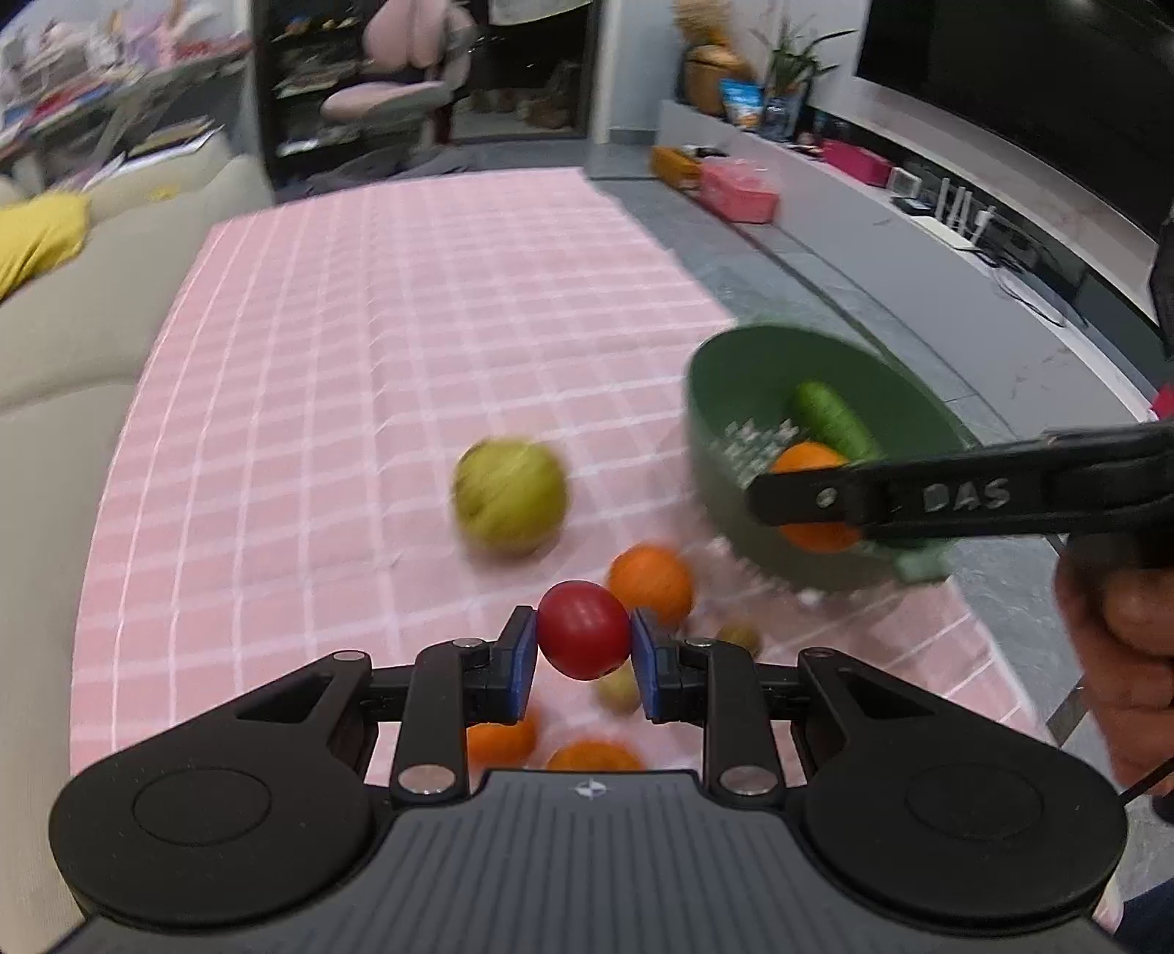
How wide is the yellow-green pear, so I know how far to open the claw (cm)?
6.2 centimetres

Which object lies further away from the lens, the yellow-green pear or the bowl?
the bowl

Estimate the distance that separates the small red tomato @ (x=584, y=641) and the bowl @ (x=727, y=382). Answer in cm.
26.3 centimetres

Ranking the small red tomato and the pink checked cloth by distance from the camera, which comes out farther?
the pink checked cloth

